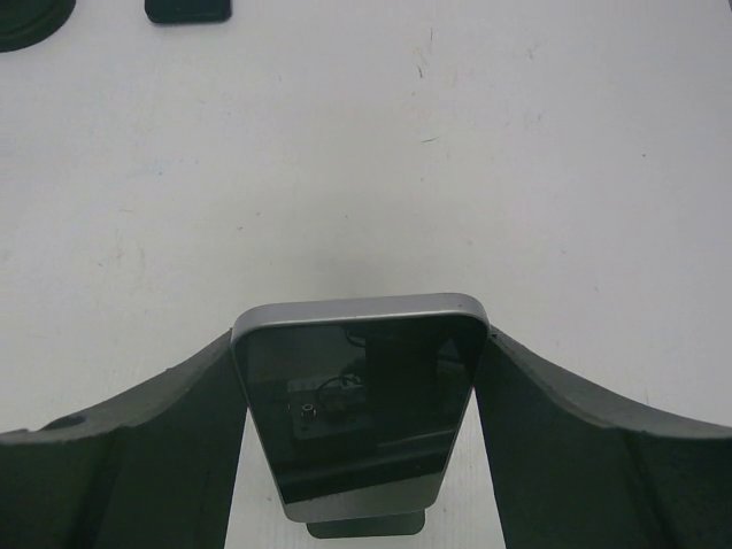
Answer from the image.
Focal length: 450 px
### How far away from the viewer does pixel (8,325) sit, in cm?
I'd estimate 29.3 cm.

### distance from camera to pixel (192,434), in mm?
Estimated at 94 mm.

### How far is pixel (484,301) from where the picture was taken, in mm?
It's roughly 311 mm from the lens.

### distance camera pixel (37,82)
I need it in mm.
I'd say 358 mm.

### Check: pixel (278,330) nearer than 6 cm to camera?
No.

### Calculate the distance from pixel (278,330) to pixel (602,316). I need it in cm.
Estimated: 26.8 cm.

